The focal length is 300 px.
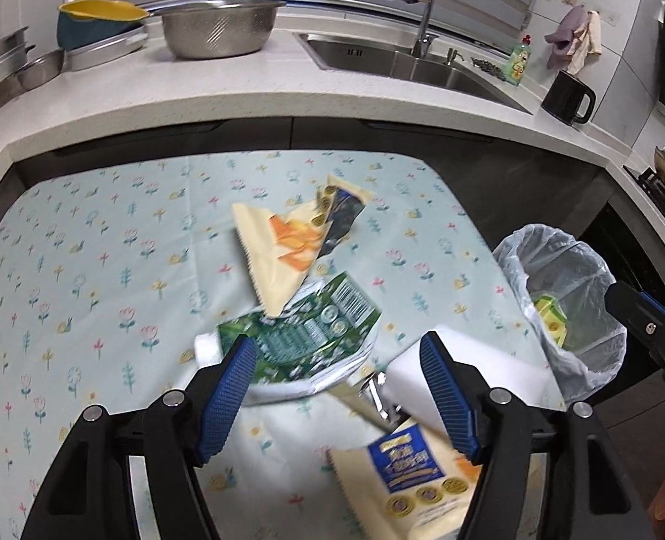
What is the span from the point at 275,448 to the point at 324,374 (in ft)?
0.207

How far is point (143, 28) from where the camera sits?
1.576 ft

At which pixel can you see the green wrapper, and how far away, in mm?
(303, 338), 209 mm

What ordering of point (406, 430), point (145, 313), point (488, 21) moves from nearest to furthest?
point (406, 430) < point (145, 313) < point (488, 21)

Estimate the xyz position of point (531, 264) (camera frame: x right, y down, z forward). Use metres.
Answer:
(0.326, -0.006, 0.423)

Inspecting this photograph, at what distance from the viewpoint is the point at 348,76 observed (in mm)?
439

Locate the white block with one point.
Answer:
(501, 365)

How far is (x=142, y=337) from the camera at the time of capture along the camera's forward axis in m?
0.206

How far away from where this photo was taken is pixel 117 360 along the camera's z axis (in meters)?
0.189

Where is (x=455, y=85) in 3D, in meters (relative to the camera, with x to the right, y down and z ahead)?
(0.400, -0.596, 0.798)

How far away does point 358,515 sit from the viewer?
13.1cm

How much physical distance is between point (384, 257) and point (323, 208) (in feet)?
0.248

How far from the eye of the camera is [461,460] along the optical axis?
0.157 metres

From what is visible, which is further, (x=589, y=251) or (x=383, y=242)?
(x=589, y=251)

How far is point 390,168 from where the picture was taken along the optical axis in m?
0.393

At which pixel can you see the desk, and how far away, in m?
[88, 252], 0.242 m

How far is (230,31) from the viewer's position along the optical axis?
15.81 inches

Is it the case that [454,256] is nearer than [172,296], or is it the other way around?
[172,296]

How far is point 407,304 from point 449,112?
0.372m

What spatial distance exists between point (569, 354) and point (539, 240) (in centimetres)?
20.6
